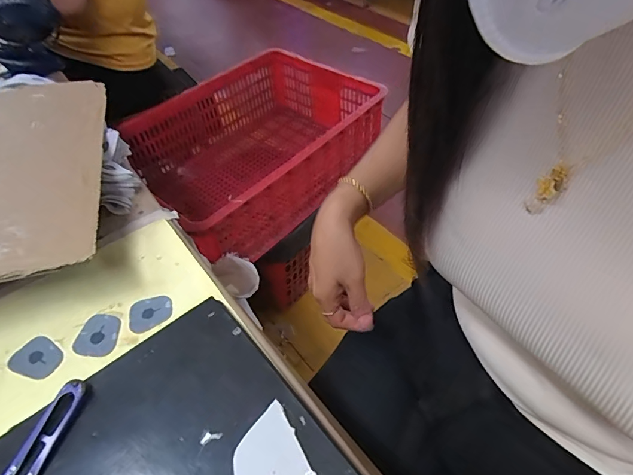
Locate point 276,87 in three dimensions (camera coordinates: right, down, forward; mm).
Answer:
(-119, -443, 1212)

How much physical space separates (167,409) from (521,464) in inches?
11.20

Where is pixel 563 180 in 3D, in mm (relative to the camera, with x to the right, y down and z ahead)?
(119, -27, 198)

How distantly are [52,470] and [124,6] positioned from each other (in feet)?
3.288

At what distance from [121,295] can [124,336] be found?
0.043 meters

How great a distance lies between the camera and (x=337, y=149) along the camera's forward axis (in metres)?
0.960

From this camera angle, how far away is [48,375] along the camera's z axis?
0.340 metres

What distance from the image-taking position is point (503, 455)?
13.55 inches

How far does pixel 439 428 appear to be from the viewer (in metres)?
0.375

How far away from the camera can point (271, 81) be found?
1208 mm

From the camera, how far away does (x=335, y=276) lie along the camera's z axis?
0.417m

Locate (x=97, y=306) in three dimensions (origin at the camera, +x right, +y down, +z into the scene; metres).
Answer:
(-0.200, 0.063, 0.377)

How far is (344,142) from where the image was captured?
0.966m

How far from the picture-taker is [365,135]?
1015 millimetres

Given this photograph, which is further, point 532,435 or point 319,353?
point 319,353

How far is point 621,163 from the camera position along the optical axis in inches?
7.21

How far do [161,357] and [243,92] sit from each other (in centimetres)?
98.8

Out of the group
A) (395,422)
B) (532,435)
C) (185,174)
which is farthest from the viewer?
(185,174)

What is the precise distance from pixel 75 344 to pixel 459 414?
33.5 cm

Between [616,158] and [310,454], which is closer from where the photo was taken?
[616,158]

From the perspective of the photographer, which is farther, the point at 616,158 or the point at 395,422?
the point at 395,422

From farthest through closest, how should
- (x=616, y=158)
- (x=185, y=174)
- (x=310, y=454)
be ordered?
(x=185, y=174)
(x=310, y=454)
(x=616, y=158)

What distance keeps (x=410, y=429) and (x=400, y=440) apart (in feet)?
0.050
